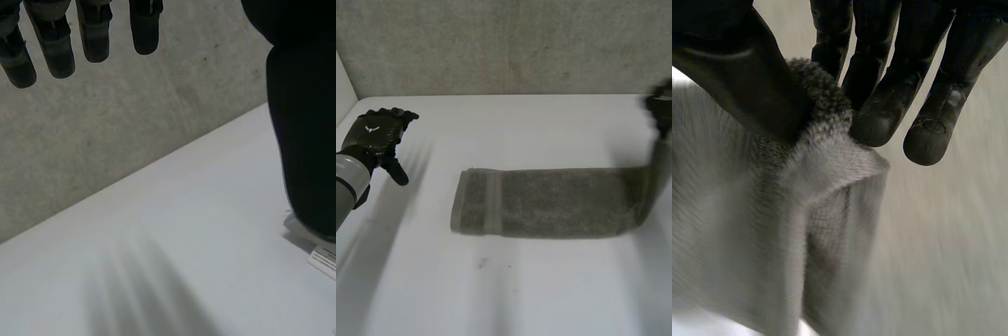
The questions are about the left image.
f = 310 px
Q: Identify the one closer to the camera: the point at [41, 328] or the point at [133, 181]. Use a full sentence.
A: The nearer to the camera, of the point at [41, 328] and the point at [133, 181], is the point at [41, 328].
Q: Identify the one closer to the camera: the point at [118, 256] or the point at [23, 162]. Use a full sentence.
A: The nearer to the camera, of the point at [118, 256] and the point at [23, 162], is the point at [118, 256].
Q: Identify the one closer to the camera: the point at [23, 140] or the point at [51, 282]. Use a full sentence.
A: The nearer to the camera, of the point at [23, 140] and the point at [51, 282], is the point at [51, 282].
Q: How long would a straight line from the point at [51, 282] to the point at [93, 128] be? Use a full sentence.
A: The Euclidean distance from the point at [51, 282] to the point at [93, 128] measures 31.1 cm.
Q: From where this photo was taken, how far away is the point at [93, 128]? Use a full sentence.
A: The distance from the camera to the point at [93, 128] is 62.5 cm.
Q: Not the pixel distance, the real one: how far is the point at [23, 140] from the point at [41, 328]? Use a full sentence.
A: From the point at [23, 140] to the point at [41, 328] it is 35.5 cm.
